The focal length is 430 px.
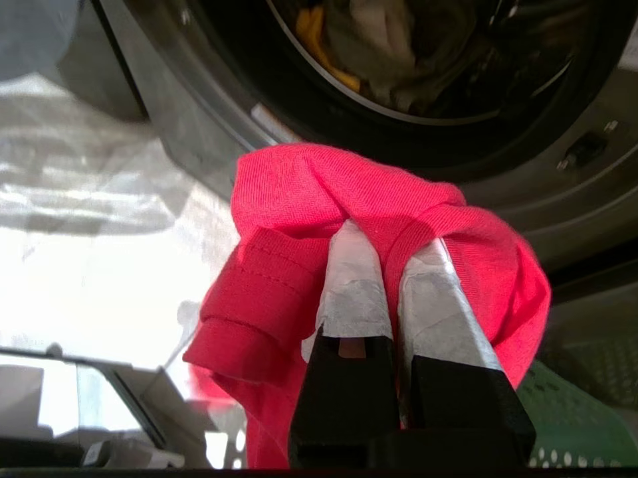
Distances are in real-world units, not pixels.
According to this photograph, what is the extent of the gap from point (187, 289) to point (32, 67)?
1.456 feet

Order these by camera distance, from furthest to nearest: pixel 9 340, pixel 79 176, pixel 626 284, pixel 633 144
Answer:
pixel 79 176
pixel 9 340
pixel 626 284
pixel 633 144

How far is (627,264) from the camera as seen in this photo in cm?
42.2

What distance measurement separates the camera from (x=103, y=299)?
830 millimetres

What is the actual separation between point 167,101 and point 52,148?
1.297 ft

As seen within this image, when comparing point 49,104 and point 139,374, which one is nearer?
point 139,374

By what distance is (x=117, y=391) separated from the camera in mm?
566

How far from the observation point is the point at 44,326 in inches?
31.69

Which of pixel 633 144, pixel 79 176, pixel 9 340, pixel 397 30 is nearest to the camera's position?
pixel 633 144

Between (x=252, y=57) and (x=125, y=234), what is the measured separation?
48.7cm

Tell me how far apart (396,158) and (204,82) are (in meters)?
0.279

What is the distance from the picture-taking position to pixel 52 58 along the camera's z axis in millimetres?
532

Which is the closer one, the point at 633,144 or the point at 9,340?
the point at 633,144

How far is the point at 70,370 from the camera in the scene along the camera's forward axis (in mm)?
568

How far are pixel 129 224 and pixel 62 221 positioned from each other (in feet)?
0.399

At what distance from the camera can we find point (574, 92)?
0.330 metres

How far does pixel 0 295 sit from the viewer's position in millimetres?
813

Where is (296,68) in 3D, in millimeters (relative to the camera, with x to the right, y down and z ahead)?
(-30, -234, 593)

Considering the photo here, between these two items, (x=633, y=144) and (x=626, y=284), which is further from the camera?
(x=626, y=284)

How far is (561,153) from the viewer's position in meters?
0.378

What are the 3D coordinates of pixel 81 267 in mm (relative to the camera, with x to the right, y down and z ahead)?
(-446, 54, 845)

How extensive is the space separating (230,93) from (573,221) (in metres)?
0.454

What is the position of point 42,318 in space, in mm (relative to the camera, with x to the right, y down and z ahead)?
(-495, 144, 808)
